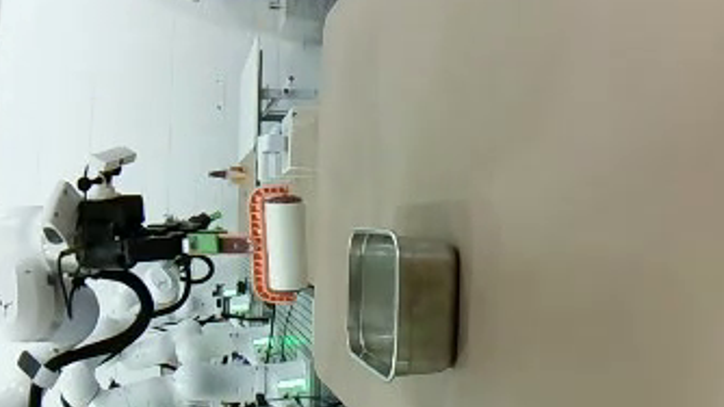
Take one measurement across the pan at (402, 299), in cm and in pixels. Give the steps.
Actual size ~ 11.1 cm
Edge pixels: (404, 237), (404, 375)
Size in pixels = 375 - 237 = 138 px
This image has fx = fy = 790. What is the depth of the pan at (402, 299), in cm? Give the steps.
Depth = focal length * actual size / size in pixels = 790 * 11.1 / 138 = 63.5 cm
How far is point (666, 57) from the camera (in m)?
0.37
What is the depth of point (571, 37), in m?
0.47
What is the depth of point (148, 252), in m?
0.88
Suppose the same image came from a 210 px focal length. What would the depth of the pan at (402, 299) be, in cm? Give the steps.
Depth = focal length * actual size / size in pixels = 210 * 11.1 / 138 = 16.9 cm
